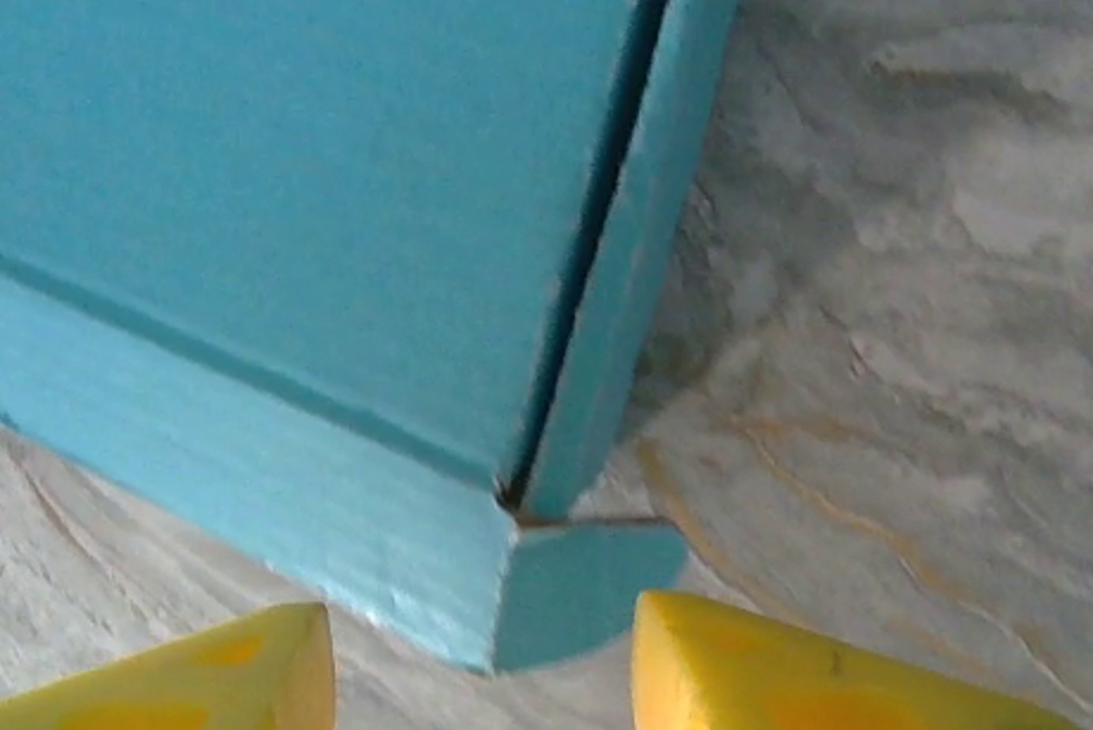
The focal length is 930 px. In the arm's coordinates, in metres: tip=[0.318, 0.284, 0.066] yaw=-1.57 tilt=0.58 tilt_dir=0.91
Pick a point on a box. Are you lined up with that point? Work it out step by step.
Box: pixel (219, 93)
Spot straight below the gripper: (555, 574)
Gap right in the image ≈ -0.036 m
Gap up in the image ≈ 0.057 m
Image right, in the arm's axes = (cos(yaw), sin(yaw)) = (cos(-1.57), sin(-1.57)) = (0.001, -1.000)
Image up, in the arm's axes = (-sin(yaw), cos(yaw)) = (1.000, 0.001)
Move = gap right * image right + gap up * image up = -0.036 * (0.001, -1.000) + 0.057 * (1.000, 0.001) = (0.057, 0.036) m
Target = tip + move = (0.318, 0.284) + (0.057, 0.036) = (0.375, 0.320) m
Length of the move = sqrt(0.057^2 + 0.036^2) = 0.067 m
Lined up (within 0.02 m)? 0.067 >= 0.02, so no
